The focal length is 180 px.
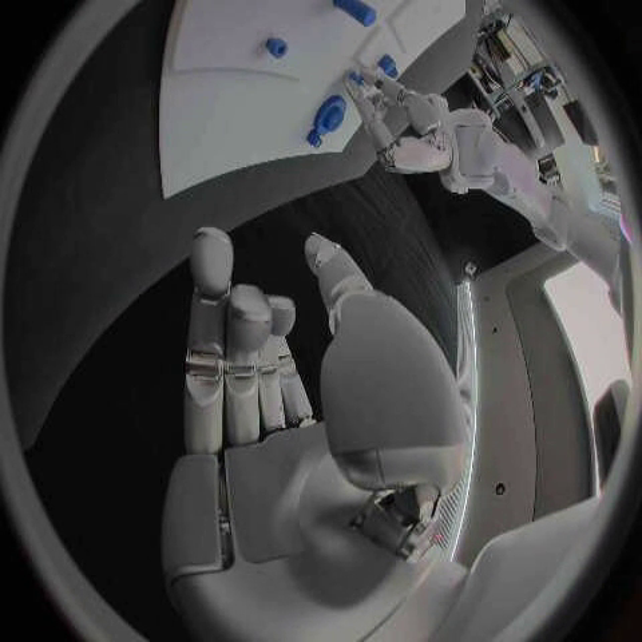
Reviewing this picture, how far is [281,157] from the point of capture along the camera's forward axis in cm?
24.7

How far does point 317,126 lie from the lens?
0.221 m

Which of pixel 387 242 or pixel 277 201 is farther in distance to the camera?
pixel 387 242

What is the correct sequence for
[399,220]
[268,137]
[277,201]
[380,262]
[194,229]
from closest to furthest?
[268,137]
[194,229]
[277,201]
[380,262]
[399,220]

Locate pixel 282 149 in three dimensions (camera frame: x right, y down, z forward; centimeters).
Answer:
(-5.2, -21.7, 23.3)

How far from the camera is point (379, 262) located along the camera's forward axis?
146.0 centimetres

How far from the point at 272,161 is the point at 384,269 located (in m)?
1.399

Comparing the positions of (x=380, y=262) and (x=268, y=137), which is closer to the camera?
(x=268, y=137)

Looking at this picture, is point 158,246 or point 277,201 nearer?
point 158,246

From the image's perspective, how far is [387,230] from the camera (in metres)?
1.663

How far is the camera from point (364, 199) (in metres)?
1.571

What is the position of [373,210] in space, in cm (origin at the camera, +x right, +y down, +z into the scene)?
(57.4, -87.4, 161.3)

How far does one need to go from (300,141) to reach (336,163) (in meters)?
0.271

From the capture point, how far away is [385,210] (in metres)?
1.752

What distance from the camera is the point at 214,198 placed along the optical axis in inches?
8.84

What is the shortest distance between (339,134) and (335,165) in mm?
170

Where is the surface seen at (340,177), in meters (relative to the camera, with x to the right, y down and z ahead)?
(0.091, -0.431, 0.594)

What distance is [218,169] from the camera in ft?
0.571

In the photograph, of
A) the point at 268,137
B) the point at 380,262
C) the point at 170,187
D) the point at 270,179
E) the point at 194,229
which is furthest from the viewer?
the point at 380,262

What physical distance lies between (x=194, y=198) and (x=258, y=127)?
0.374 feet

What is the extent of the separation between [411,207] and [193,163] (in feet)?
8.923

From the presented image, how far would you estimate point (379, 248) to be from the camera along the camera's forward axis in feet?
4.951

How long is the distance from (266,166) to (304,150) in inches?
2.93
